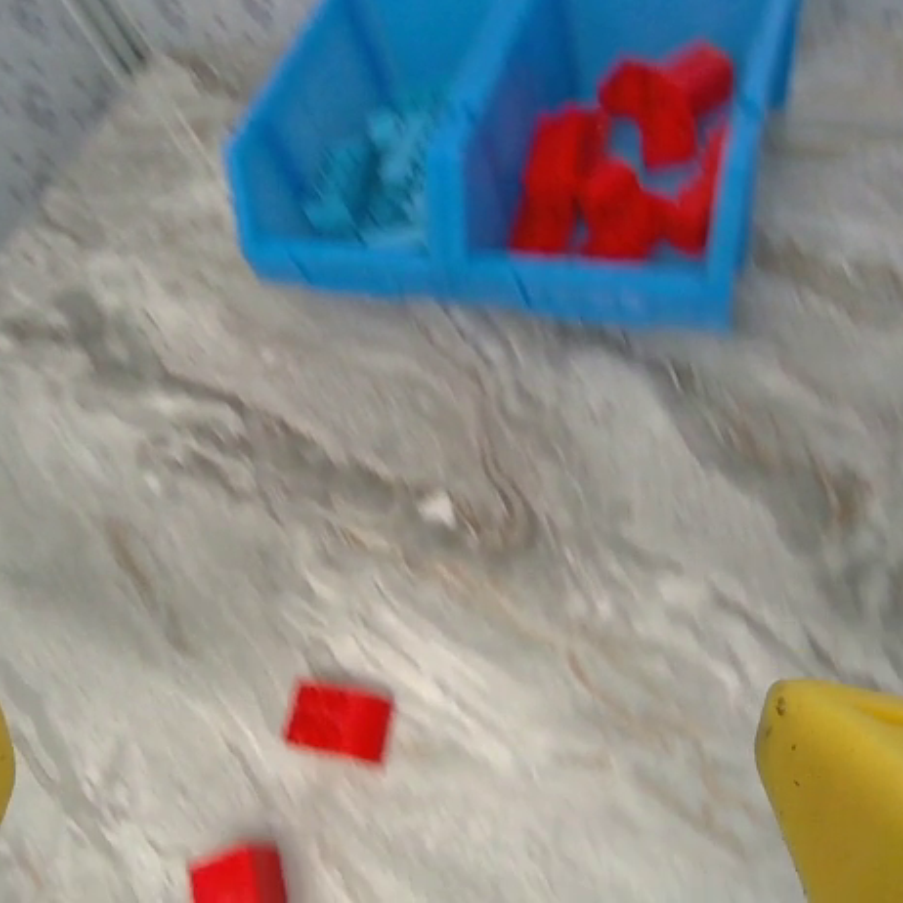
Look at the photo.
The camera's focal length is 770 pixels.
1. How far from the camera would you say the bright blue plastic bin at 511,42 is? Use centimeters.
43.9
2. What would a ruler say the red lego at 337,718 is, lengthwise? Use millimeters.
47
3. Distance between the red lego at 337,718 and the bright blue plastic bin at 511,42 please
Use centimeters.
38.4
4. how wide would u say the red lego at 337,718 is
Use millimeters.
31
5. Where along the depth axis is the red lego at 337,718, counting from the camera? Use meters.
0.369
